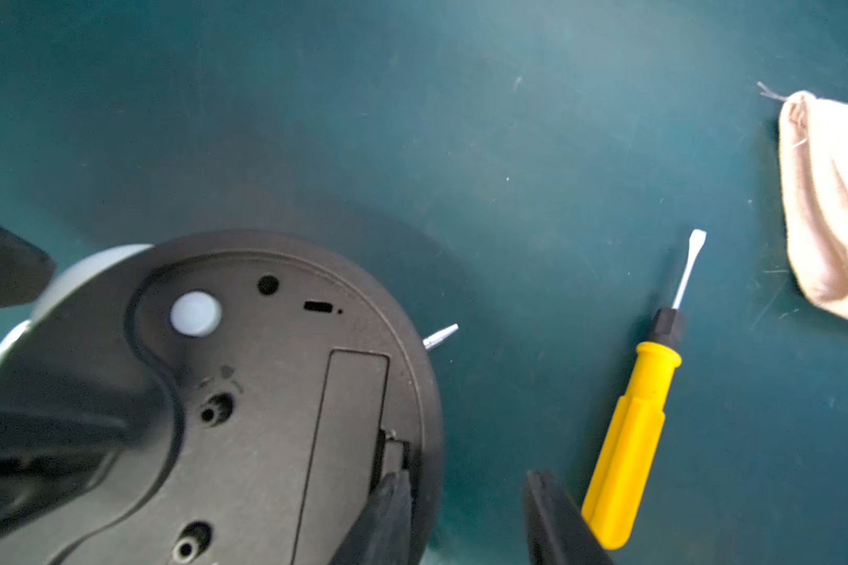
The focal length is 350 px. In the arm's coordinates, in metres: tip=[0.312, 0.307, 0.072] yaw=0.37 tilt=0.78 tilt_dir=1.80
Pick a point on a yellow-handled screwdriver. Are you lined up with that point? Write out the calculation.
Yellow-handled screwdriver: at (631, 446)
Where the gripper would land, going straight down: (443, 467)
Error right in the picture ≈ 0.080 m
Error up in the picture ≈ 0.009 m
Picture right, in the arm's axes = (cos(yaw), sin(yaw)) = (cos(0.37), sin(0.37)) = (0.932, 0.362)
Picture up, in the arm's axes = (-sin(yaw), cos(yaw)) = (-0.362, 0.932)
Move = error right × picture right + error up × picture up = 0.080 × (0.932, 0.362) + 0.009 × (-0.362, 0.932) = (0.071, 0.037) m
Goal = tip + move = (0.312, 0.307) + (0.071, 0.037) = (0.383, 0.344) m
Length of the move = √(0.071² + 0.037²) = 0.080 m
Lined up (within 0.02 m)? 0.080 ≥ 0.02, so no
